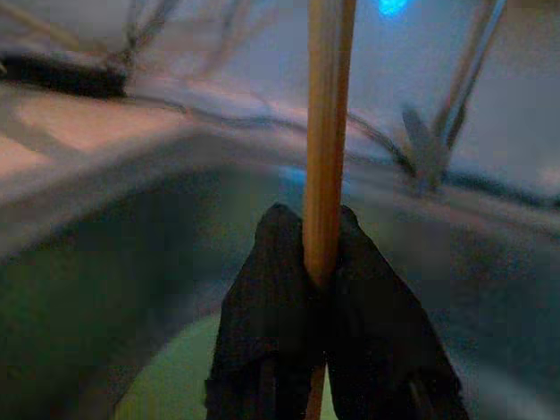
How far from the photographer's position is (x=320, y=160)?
2.64 inches

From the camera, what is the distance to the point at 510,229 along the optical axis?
14.07 inches

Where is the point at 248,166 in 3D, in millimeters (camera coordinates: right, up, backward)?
(-33, 44, -367)

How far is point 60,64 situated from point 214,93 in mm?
207

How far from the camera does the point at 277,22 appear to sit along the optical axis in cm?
40.0

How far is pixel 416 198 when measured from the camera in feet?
1.235

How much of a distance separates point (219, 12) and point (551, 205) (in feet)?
1.424

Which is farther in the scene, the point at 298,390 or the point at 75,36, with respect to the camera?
the point at 75,36

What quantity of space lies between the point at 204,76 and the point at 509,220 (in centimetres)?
38.8

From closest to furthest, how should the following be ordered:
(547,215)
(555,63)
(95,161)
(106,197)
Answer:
(106,197) → (95,161) → (555,63) → (547,215)

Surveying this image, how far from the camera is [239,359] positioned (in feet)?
0.187

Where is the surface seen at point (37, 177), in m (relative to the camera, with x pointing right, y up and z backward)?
(-0.175, 0.024, -0.257)

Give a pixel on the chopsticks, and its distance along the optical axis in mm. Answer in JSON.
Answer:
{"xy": [326, 127], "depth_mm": 67}

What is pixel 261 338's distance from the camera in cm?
5.7

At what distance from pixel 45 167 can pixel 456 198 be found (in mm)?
392

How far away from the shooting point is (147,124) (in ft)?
1.353

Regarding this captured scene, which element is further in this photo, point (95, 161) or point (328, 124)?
point (95, 161)

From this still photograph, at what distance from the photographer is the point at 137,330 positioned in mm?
309
